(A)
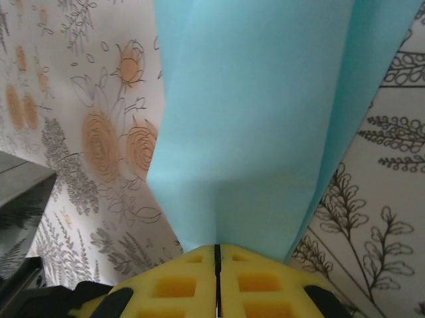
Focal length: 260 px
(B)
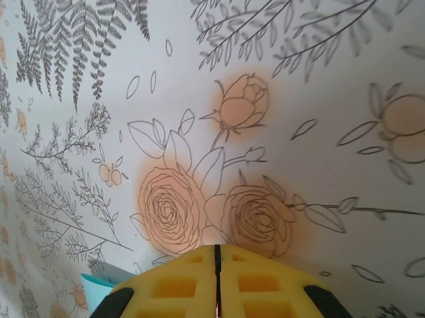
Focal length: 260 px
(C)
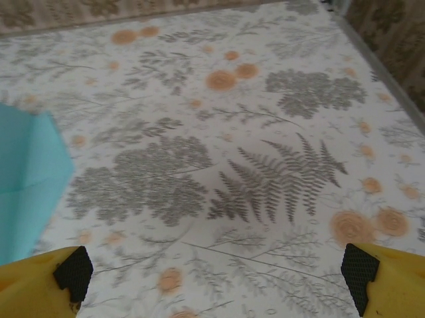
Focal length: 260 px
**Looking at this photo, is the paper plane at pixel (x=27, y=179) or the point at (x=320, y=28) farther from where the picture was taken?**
point at (x=320, y=28)

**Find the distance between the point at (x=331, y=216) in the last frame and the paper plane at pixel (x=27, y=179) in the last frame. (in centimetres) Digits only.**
32.1

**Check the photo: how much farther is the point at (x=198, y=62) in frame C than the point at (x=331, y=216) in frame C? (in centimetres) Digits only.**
11.9

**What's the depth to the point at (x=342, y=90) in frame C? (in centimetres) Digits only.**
34.1

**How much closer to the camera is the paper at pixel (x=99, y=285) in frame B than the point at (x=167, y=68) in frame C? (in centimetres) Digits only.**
22.3

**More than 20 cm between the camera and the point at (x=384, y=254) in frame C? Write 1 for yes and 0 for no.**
0

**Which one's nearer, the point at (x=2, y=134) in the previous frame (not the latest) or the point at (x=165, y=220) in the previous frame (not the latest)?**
point at (x=165, y=220) in the previous frame (not the latest)

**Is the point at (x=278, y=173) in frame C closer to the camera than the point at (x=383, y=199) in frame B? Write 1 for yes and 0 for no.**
0

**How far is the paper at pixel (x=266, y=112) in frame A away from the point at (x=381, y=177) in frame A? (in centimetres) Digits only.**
3.2

